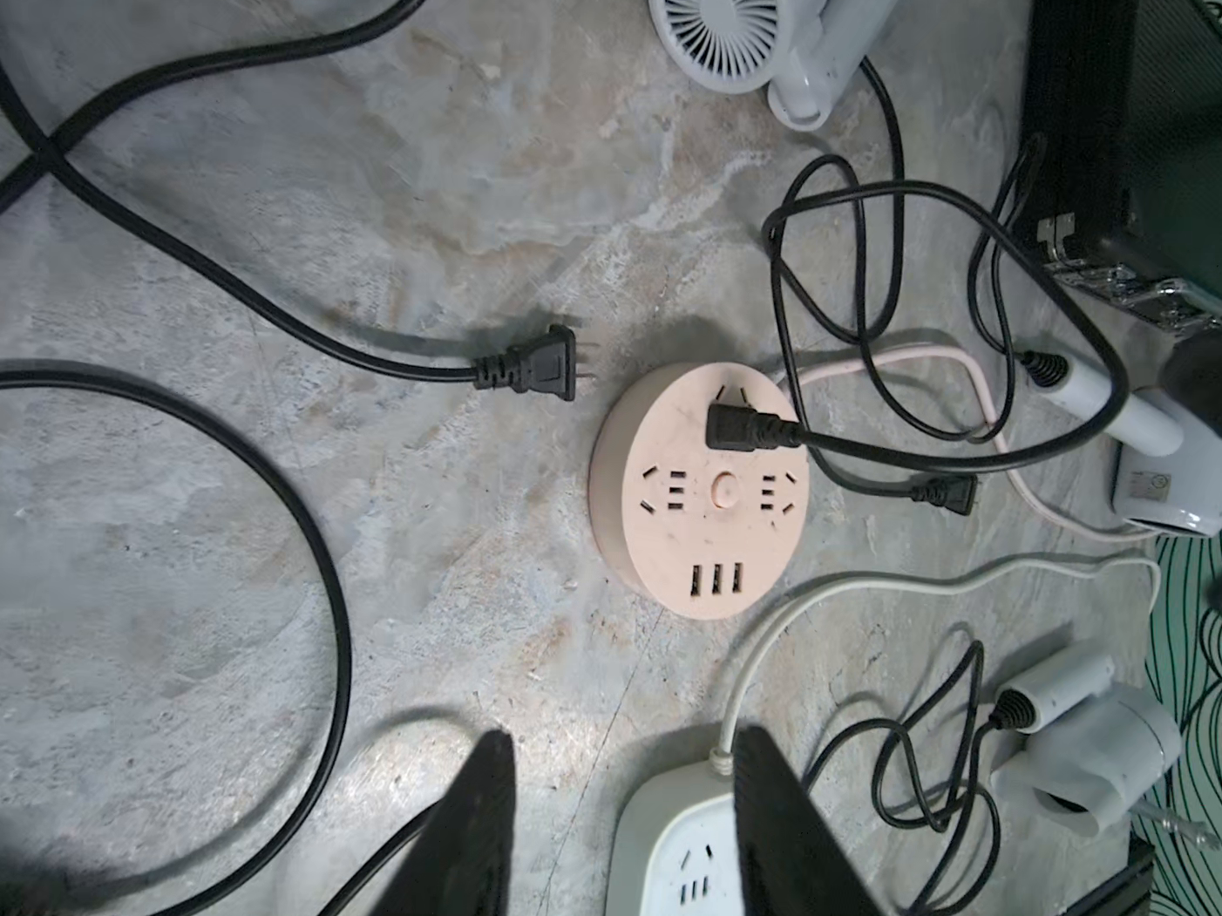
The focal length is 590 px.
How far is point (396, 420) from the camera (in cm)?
21.8
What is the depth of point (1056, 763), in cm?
42.3
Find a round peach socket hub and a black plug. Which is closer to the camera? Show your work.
Round peach socket hub: pixel (695, 516), depth ≈ 25.4 cm
Black plug: pixel (951, 490), depth ≈ 37.7 cm
Comparison: 25.4 < 37.7
Closer to the camera: round peach socket hub
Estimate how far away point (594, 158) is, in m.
0.25
